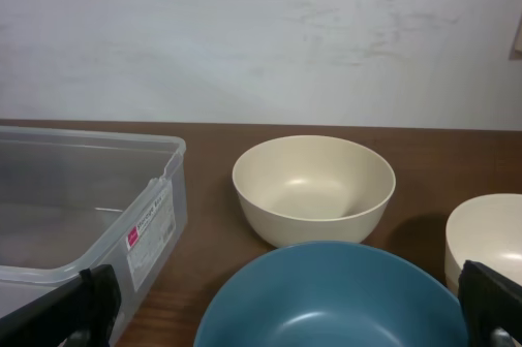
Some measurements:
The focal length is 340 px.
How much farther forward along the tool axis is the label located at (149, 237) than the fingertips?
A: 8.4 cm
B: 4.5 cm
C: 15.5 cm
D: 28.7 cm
C
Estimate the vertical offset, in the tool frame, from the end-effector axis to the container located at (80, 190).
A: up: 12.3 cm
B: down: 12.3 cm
B
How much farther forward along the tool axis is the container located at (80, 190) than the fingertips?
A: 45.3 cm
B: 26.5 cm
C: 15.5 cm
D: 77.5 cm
B
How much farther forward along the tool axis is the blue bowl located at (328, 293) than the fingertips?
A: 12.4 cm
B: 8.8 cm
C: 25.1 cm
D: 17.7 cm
A
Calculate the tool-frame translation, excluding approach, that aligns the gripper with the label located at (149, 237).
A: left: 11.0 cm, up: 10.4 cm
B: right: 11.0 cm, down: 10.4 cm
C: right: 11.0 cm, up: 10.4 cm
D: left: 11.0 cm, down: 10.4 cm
D
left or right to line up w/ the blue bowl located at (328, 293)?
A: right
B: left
A
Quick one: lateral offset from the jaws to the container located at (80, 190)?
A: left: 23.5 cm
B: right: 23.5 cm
A
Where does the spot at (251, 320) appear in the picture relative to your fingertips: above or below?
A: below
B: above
A
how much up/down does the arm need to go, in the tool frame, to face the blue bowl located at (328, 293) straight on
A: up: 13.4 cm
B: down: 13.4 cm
B
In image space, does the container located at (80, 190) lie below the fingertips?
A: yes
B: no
B
